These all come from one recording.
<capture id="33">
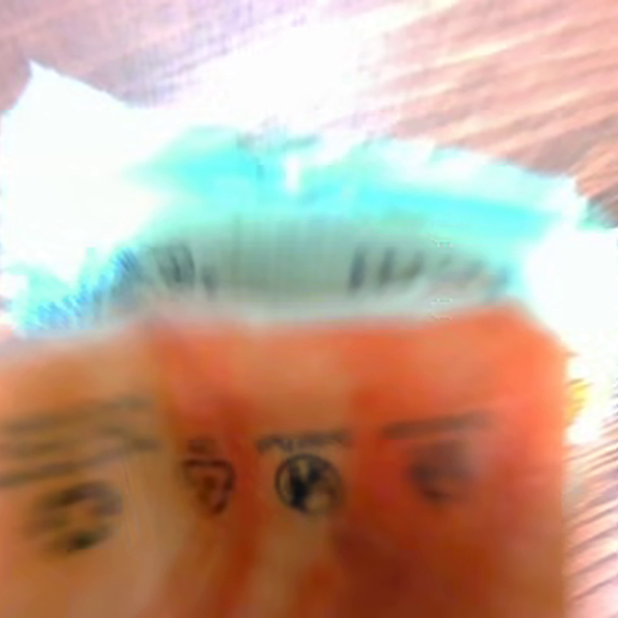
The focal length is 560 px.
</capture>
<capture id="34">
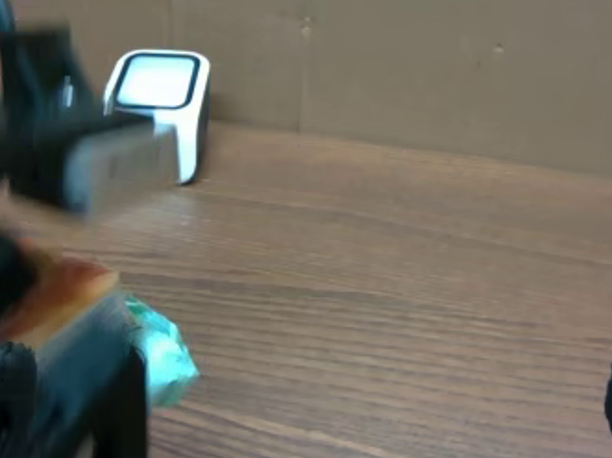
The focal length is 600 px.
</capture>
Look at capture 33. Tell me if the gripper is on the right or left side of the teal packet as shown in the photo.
right
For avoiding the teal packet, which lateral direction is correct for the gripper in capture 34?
right
